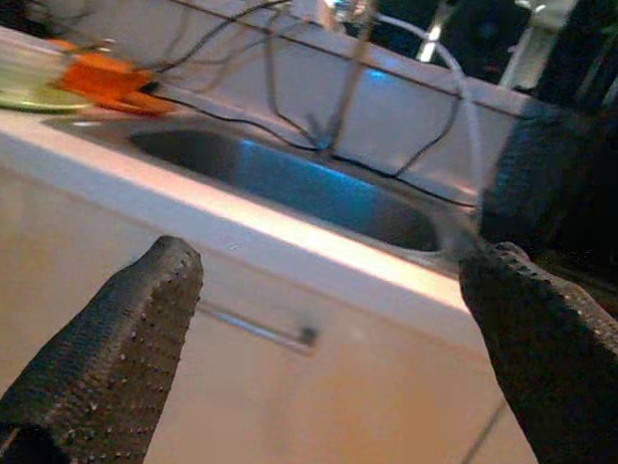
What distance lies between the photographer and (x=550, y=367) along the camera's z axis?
71 mm

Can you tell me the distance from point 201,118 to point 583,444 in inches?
32.17

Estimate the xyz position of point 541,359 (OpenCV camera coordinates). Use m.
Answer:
(0.042, 0.023, 0.073)

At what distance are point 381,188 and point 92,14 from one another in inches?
29.01

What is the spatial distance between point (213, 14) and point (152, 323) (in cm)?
88.3

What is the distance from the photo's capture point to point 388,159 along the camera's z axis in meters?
0.852

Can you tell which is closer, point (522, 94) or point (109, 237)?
point (109, 237)

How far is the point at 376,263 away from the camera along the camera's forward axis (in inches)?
14.69

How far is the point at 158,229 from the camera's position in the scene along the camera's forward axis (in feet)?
1.243

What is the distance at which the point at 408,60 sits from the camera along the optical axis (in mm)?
757

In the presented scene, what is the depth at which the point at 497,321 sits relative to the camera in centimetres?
8.6

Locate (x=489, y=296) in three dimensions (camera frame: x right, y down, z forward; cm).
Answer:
(4.0, 1.4, 8.9)

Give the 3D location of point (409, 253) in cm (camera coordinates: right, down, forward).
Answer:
(10.7, 2.3, 42.8)

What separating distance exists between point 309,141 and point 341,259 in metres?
0.542

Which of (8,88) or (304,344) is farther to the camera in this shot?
(8,88)

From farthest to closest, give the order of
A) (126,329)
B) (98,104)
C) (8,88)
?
(98,104) > (8,88) > (126,329)

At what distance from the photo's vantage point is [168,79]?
871 millimetres

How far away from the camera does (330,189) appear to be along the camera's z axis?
2.563 ft

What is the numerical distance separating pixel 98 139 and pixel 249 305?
10.38 inches

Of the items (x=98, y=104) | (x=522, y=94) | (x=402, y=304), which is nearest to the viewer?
(x=402, y=304)

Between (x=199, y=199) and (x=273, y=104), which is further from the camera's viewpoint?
(x=273, y=104)

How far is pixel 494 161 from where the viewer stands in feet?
2.652

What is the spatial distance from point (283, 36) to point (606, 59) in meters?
0.555
